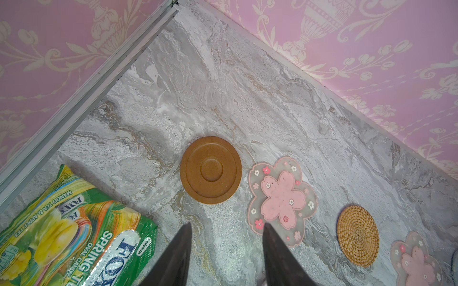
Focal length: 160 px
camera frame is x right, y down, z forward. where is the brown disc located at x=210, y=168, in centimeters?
(-2.9, 4.6, 28.4)
